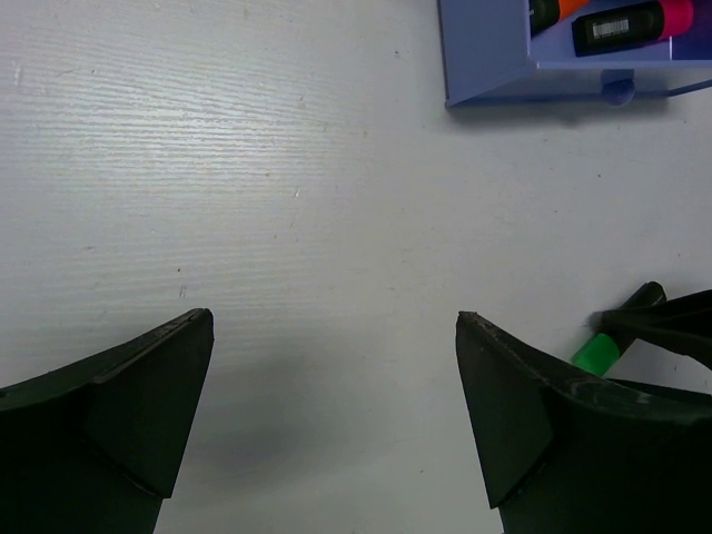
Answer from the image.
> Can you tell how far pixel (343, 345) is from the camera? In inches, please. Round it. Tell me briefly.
Looking through the camera, pixel (343, 345) is about 11 inches away.
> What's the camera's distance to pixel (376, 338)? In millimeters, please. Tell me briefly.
Pixel (376, 338) appears at a camera distance of 277 millimeters.
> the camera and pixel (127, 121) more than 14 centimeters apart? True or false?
True
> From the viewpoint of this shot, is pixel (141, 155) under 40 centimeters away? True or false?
True
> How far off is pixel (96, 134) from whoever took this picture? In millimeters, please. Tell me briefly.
The z-distance from the camera to pixel (96, 134) is 209 millimeters.
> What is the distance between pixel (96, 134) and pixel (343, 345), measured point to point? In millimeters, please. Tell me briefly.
Going straight from pixel (96, 134) to pixel (343, 345) covers 174 millimeters.
